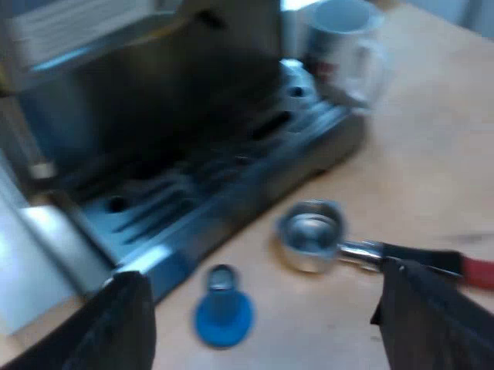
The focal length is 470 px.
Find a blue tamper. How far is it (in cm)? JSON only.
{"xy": [223, 308], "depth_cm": 35.1}
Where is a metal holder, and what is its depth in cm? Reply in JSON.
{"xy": [312, 235], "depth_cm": 42.5}
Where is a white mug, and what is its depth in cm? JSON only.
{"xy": [343, 46], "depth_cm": 51.2}
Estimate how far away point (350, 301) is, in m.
0.40
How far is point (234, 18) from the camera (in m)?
0.46
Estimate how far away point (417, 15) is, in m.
0.71
